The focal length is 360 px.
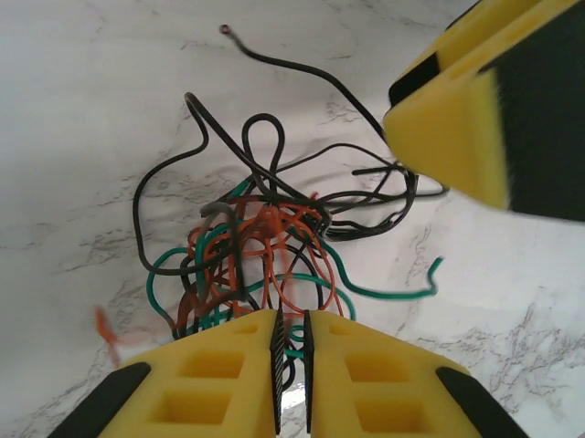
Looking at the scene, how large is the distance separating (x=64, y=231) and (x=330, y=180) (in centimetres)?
14.0

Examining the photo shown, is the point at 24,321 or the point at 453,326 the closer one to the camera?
the point at 24,321

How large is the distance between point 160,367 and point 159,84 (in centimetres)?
16.4

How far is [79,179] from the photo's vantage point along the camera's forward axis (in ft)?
0.55

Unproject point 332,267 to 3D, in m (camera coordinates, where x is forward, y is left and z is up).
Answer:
(0.202, -0.023, -0.028)

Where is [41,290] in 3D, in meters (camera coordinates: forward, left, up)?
(0.157, 0.111, -0.032)

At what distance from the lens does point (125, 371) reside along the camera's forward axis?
0.204 ft

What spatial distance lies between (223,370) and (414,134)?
2.97 inches

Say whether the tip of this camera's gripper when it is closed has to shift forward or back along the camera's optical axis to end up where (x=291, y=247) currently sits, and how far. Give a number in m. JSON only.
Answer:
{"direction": "forward", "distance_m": 0.101}

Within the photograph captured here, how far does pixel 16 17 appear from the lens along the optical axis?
0.17m

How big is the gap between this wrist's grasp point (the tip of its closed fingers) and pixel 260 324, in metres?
0.02

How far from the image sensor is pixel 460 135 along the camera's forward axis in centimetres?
8.3

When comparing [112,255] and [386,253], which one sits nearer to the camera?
[112,255]

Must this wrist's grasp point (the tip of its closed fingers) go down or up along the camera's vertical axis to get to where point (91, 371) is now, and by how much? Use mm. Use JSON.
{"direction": "down", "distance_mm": 40}

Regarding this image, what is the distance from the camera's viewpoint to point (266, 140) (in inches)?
7.99

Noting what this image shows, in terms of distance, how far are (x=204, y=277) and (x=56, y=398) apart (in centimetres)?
8.1

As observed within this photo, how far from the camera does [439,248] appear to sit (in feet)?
0.76

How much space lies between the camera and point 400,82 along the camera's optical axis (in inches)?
5.39

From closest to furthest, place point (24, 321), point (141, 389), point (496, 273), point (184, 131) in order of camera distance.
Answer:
point (141, 389) → point (24, 321) → point (184, 131) → point (496, 273)

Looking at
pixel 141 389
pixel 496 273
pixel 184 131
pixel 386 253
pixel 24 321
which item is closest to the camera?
pixel 141 389

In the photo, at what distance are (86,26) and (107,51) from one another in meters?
0.02

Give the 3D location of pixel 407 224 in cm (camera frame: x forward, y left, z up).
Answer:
(22.7, -7.4, -0.4)

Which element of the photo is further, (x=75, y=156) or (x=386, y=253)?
(x=386, y=253)

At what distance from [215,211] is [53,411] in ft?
0.37

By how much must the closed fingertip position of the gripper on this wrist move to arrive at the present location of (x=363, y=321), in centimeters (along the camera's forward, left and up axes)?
(11.2, -4.1, -3.0)

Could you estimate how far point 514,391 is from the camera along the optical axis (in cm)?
23.6

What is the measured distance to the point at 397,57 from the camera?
243 millimetres
